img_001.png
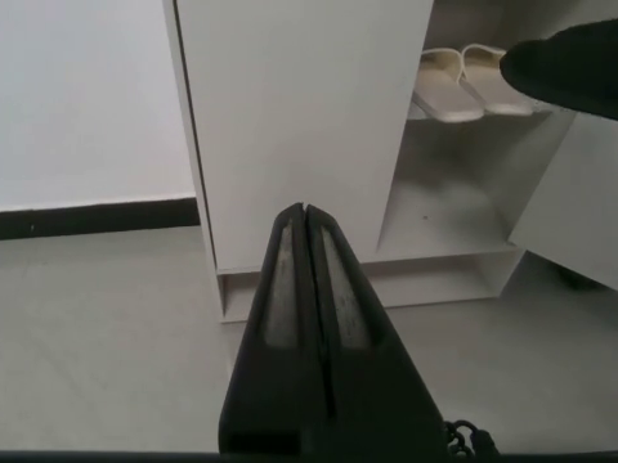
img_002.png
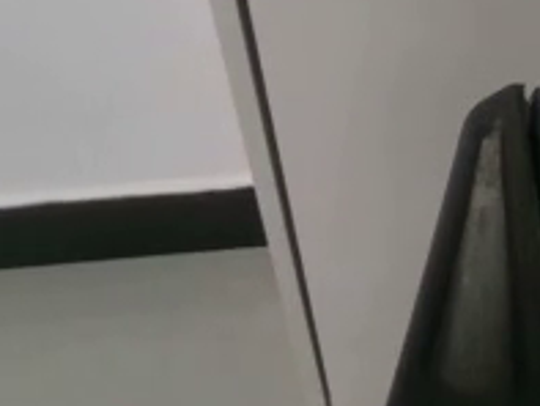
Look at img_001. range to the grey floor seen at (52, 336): 72.3 cm
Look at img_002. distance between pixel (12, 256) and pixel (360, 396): 45.8 cm
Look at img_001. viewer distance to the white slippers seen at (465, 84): 64.3 cm
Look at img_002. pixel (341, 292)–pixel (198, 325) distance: 38.8 cm
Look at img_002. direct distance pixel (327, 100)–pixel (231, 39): 4.8 cm
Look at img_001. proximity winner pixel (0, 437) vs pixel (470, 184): pixel (0, 437)
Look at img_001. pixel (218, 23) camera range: 40.2 cm
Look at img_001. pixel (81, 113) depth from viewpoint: 73.0 cm
